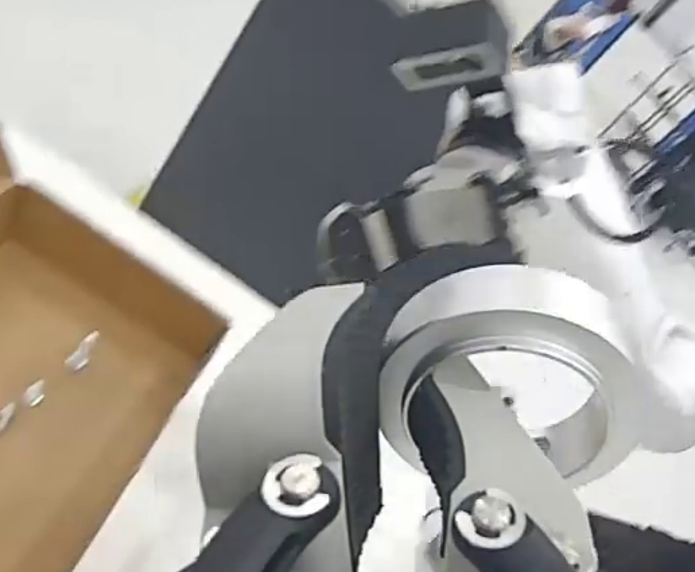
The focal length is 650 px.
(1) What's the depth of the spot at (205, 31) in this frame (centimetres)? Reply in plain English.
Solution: The camera's distance to the spot at (205, 31) comes out to 290.3 cm.
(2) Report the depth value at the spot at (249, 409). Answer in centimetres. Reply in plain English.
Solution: From where the picture was taken, the spot at (249, 409) is about 9.8 cm away.
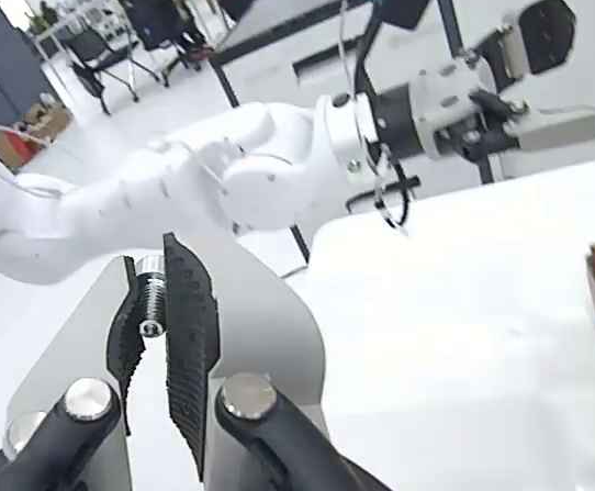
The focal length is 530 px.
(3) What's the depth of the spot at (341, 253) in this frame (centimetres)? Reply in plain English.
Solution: The camera's distance to the spot at (341, 253) comes out to 68.5 cm.
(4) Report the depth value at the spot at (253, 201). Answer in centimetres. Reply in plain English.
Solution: From where the picture was taken, the spot at (253, 201) is about 44.1 cm away.
